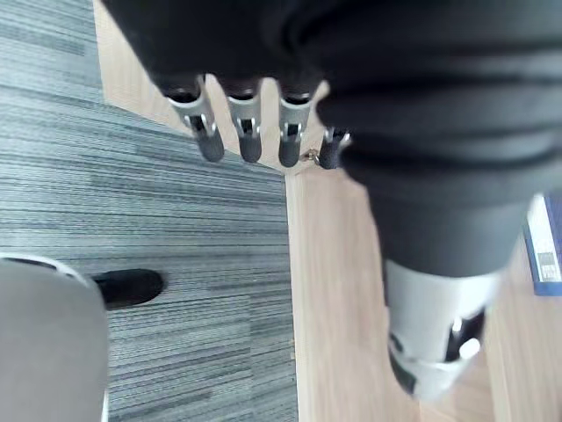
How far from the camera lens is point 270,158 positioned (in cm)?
62.5

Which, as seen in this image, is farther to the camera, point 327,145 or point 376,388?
point 376,388

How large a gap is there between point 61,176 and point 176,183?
0.199 metres

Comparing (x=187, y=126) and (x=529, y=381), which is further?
(x=529, y=381)

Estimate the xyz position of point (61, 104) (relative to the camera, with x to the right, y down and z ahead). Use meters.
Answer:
(-0.441, -0.220, 0.513)

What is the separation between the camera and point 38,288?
19.7 centimetres

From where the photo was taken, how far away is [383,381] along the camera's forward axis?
0.684 metres

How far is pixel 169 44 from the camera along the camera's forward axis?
6.4 cm

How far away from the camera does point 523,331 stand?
1.116 ft

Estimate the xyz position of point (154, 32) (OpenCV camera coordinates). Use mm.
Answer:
(-31, -43, 62)

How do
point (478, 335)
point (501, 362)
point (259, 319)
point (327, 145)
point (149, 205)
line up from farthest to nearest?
point (259, 319) > point (149, 205) > point (501, 362) > point (327, 145) > point (478, 335)

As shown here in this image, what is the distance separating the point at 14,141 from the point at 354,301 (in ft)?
2.577

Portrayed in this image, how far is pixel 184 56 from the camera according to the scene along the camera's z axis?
67 mm

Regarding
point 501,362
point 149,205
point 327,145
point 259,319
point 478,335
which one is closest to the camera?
point 478,335

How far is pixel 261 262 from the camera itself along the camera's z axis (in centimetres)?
65.8

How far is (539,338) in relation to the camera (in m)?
0.359

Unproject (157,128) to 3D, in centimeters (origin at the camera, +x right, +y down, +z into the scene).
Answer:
(-29.1, -19.8, 59.3)

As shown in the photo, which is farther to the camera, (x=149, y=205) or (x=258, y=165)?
(x=258, y=165)

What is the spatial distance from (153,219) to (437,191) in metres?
0.597

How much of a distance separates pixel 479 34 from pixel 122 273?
1.908 ft

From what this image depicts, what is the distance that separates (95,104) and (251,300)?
53.3 centimetres

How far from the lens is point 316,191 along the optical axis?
0.705 metres

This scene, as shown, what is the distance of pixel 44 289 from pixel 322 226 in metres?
0.567
